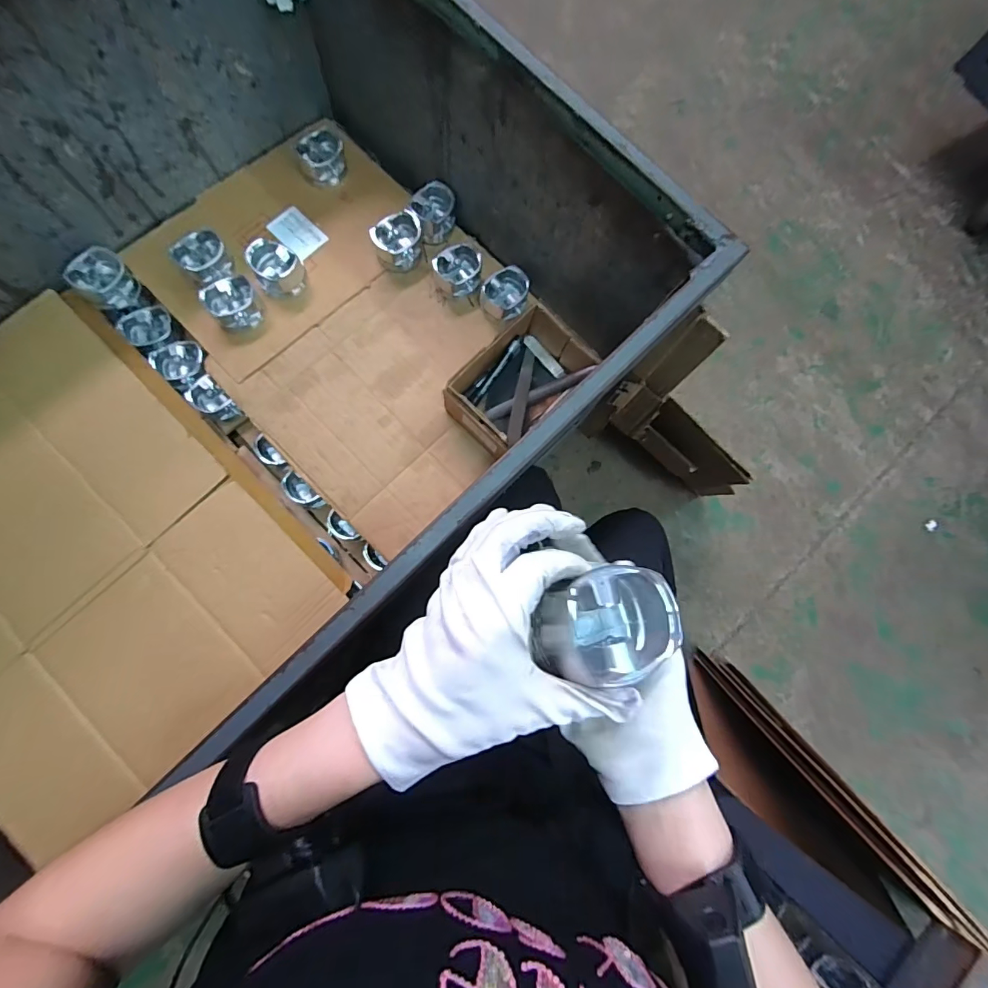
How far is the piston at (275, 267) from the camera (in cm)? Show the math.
Edges: (247, 266), (304, 266)
Physical span ≈ 8.9 cm
Apparent span = 304 - 247 = 57 px
Focal length ≈ 460 px
Depth = focal length · physical span / apparent span = 460 · 8.9 / 57 = 71.8 cm
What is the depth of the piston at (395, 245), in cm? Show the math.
Edges: (399, 211), (398, 273)
Physical span ≈ 10.1 cm
Apparent span = √((399 - 398)² + (273 - 211)²) = 62 px
Depth = focal length · physical span / apparent span = 460 · 10.1 / 62 = 74.9 cm
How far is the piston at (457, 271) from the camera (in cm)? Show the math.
Edges: (458, 244), (458, 298)
Physical span ≈ 8.9 cm
Apparent span = 298 - 244 = 54 px
Depth = focal length · physical span / apparent span = 460 · 8.9 / 54 = 75.8 cm
